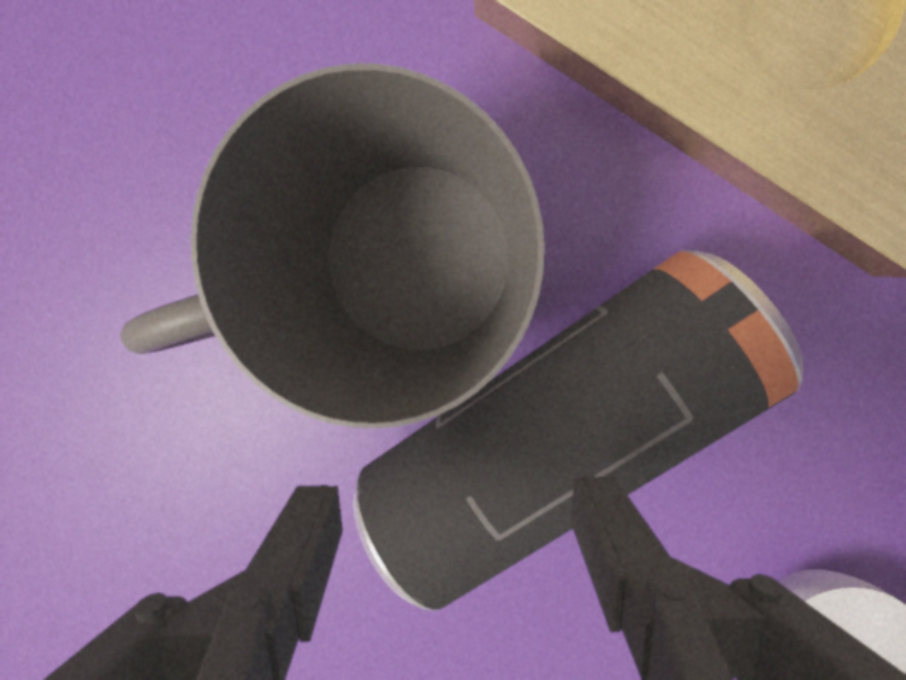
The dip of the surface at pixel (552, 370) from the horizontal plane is 56°.
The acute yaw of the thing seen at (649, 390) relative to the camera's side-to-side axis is 36°.
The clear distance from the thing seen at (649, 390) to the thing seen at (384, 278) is 1.1 centimetres.
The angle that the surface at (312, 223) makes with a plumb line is 5°.
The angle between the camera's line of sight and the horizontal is 81°.
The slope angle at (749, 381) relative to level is 17°.
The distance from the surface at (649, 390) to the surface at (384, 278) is 10.0 centimetres.
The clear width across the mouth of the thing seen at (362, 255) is 7.4 centimetres.
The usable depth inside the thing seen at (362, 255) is 7.7 centimetres.
